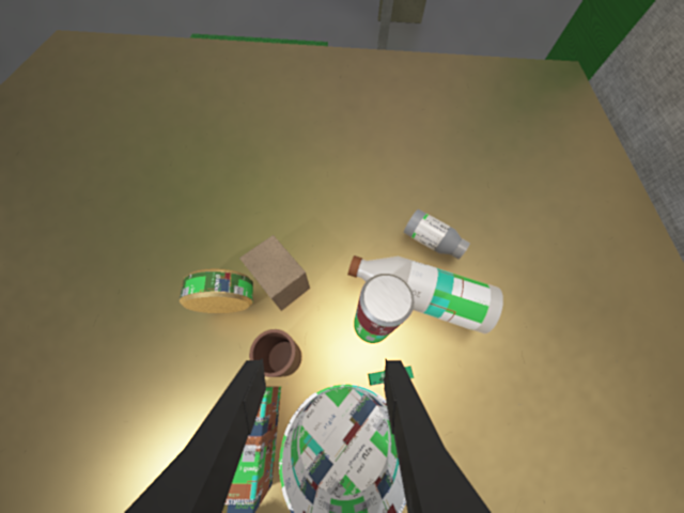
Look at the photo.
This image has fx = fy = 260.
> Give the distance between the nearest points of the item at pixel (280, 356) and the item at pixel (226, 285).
5 cm.
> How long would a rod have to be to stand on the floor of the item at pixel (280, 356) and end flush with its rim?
7 cm.
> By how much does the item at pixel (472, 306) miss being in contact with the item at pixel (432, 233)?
4 cm.
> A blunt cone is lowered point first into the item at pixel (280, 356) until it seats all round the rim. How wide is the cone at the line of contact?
4 cm.
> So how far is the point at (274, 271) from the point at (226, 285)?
6 cm.
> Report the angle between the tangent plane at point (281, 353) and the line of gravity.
90 degrees.
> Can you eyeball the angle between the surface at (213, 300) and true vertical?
1 degree.
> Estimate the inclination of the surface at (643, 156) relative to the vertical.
0 degrees.
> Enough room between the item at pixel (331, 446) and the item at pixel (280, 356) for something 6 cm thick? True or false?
False.
